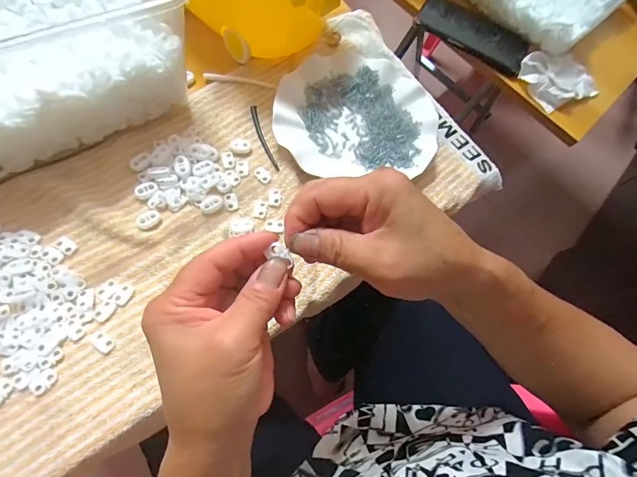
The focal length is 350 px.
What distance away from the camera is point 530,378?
264mm

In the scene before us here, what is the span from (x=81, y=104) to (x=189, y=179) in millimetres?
106

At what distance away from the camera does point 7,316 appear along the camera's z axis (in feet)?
0.95

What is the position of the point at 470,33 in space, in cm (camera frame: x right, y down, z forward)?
(24.3, -33.0, 56.4)

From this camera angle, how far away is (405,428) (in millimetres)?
336

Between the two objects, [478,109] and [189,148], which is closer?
[189,148]

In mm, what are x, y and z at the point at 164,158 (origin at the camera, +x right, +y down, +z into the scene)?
(-156, -81, 354)

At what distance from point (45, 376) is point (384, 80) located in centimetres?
45.0

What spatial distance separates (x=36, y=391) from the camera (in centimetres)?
27.6

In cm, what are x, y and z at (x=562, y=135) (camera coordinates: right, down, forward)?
(33.8, -14.3, 48.8)

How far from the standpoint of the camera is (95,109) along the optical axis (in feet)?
1.02

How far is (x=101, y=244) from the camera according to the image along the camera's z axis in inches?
12.86

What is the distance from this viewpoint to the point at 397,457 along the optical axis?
279 mm

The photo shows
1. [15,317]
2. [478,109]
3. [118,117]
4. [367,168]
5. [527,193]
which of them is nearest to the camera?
[15,317]

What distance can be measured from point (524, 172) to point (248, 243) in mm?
1326

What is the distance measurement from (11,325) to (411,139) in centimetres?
41.9

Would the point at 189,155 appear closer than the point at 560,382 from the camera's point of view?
No

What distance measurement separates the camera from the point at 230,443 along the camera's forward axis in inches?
7.25

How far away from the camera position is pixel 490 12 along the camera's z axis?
1.716 ft

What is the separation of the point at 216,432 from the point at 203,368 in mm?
35

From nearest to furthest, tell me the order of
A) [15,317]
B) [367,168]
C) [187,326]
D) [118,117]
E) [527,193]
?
[187,326] → [15,317] → [118,117] → [367,168] → [527,193]

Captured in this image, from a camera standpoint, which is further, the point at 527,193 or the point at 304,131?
the point at 527,193

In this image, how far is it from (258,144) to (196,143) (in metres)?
0.07
